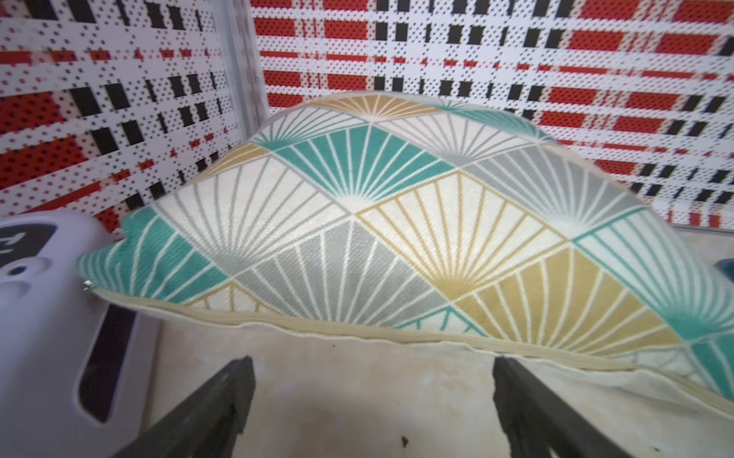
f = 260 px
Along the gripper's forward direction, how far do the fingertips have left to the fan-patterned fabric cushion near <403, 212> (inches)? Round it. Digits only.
3
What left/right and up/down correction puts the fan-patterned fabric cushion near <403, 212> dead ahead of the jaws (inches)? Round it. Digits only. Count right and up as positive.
[1, 1]
